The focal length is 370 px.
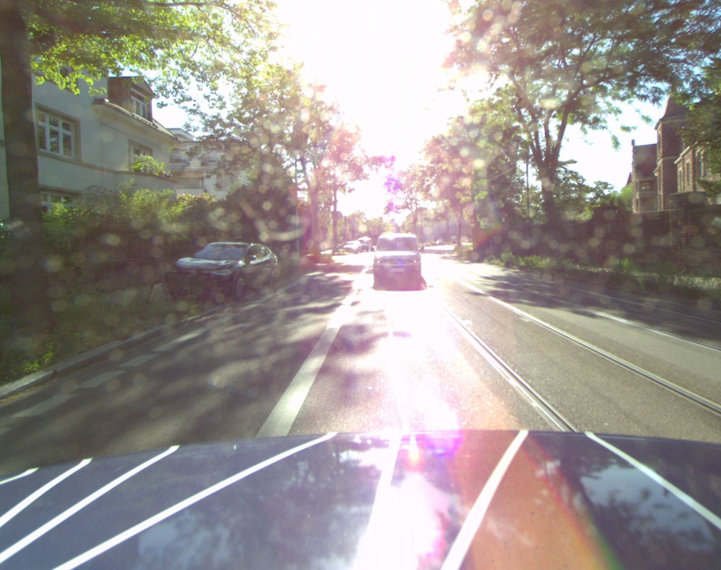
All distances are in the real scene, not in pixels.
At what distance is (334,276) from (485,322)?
36.4ft

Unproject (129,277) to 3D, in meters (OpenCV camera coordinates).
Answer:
(-7.37, -0.32, 12.94)

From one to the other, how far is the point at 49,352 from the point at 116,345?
0.84 m

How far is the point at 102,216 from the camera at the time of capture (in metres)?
11.7

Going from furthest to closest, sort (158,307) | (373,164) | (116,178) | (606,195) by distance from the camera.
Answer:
1. (606,195)
2. (373,164)
3. (116,178)
4. (158,307)

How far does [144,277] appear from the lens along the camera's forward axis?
13.8 meters

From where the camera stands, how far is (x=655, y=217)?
12.8 metres

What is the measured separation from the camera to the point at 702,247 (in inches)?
428

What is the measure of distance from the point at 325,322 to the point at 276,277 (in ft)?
20.3

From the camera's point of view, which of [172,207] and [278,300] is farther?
[172,207]

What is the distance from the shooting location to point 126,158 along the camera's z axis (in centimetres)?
2019

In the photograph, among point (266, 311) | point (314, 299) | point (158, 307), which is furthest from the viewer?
point (314, 299)

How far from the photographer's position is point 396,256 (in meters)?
13.7

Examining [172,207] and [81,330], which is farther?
[172,207]

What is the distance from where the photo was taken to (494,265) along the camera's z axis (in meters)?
21.4

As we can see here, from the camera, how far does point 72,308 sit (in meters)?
6.38

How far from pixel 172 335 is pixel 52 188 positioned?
1311cm

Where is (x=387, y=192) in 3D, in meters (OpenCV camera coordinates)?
(5.55, -17.91, 70.10)

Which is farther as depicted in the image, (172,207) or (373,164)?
(373,164)

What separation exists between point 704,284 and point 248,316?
10499 mm

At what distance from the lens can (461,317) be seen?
7.87 m

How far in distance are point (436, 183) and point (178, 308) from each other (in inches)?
1729

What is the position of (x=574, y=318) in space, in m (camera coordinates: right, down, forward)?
(4.41, 0.69, 7.31)
